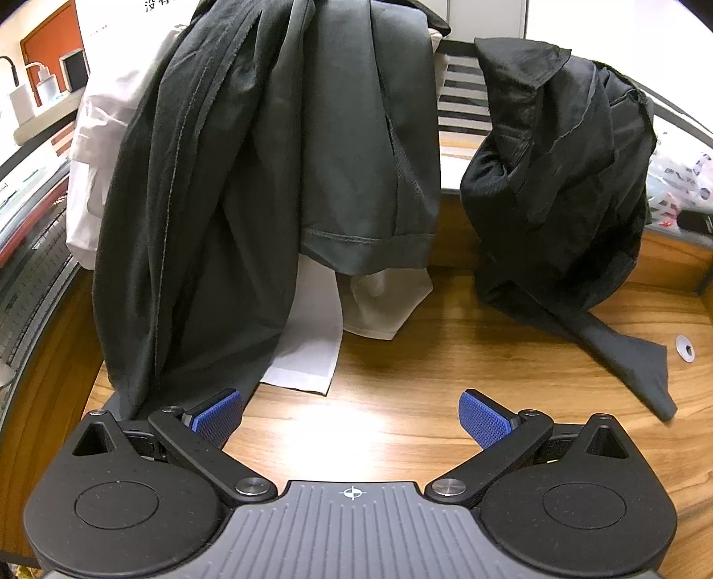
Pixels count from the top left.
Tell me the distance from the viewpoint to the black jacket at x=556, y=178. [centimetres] It's roughly 26.3 cm from the lens.
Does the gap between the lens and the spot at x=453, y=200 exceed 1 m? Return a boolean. false
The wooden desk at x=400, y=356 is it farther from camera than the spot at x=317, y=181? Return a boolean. true
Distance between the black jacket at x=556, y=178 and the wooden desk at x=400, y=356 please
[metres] It comes to 0.272 m.
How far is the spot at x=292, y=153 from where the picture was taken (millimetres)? I'd estimate 260 mm.
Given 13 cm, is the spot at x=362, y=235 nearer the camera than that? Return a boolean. false
